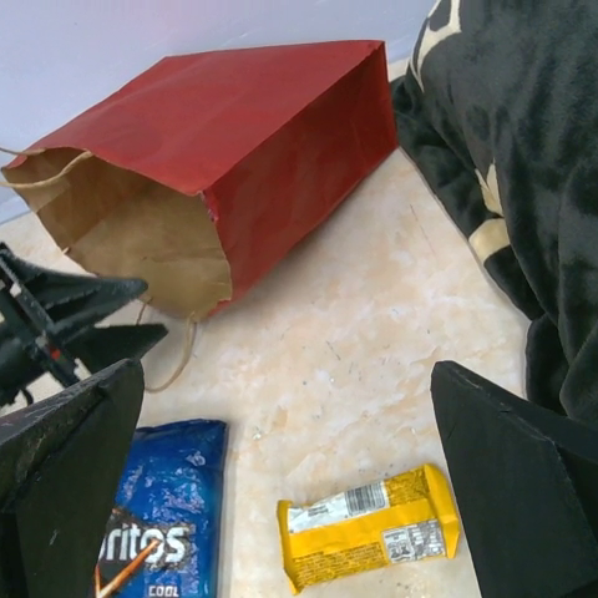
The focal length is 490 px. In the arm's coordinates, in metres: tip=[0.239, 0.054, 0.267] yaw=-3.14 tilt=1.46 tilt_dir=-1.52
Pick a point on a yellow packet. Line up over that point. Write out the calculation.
Yellow packet: pixel (396, 520)
Going straight down, the gripper lands at: (433, 508)
Error right in the picture ≈ -0.026 m
Error up in the picture ≈ -0.006 m
Picture right, in the arm's axes = (cos(yaw), sin(yaw)) = (cos(-3.14), sin(-3.14)) = (-1.000, -0.002)
Picture up, in the arm's axes = (-sin(yaw), cos(yaw)) = (0.002, -1.000)
Move = error right * picture right + error up * picture up = -0.026 * (-1.000, -0.002) + (-0.006) * (0.002, -1.000) = (0.026, 0.006) m
Goal = tip + move = (0.239, 0.054) + (0.026, 0.006) = (0.265, 0.060) m
Length of the move = sqrt(0.026^2 + 0.006^2) = 0.027 m
Lined up before the move (within 0.02 m)? 0.027 >= 0.02, so no
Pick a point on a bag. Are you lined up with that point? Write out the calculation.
Bag: pixel (183, 183)
Going straight down, the gripper lands at: (433, 508)
Error right in the picture ≈ -0.106 m
Error up in the picture ≈ 0.183 m
Picture right, in the arm's axes = (cos(yaw), sin(yaw)) = (cos(-3.14), sin(-3.14)) = (-1.000, -0.002)
Picture up, in the arm's axes = (-sin(yaw), cos(yaw)) = (0.002, -1.000)
Move = error right * picture right + error up * picture up = -0.106 * (-1.000, -0.002) + 0.183 * (0.002, -1.000) = (0.106, -0.183) m
Goal = tip + move = (0.239, 0.054) + (0.106, -0.183) = (0.345, -0.129) m
Length of the move = sqrt(0.106^2 + (-0.183)^2) = 0.211 m
Lined up (within 0.02 m)? 0.211 >= 0.02, so no
